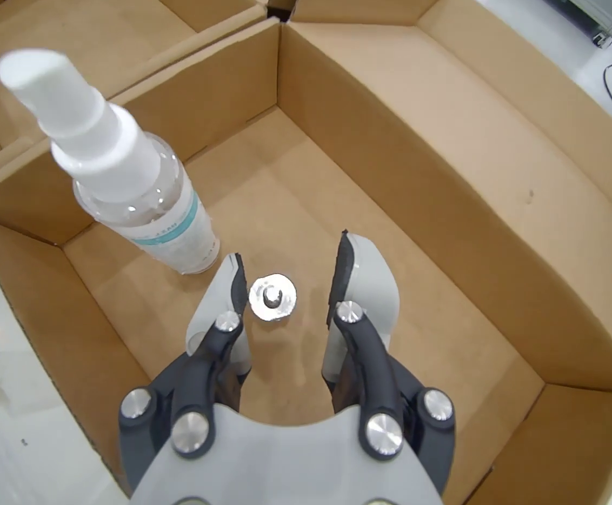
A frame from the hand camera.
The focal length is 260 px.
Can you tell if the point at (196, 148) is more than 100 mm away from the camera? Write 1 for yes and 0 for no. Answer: 1
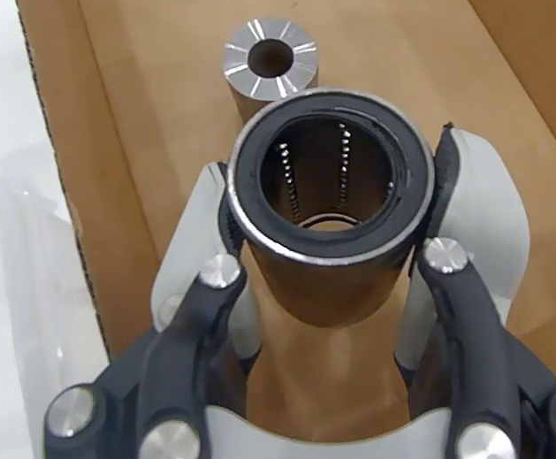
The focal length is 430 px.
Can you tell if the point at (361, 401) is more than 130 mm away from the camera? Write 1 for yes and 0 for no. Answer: 1
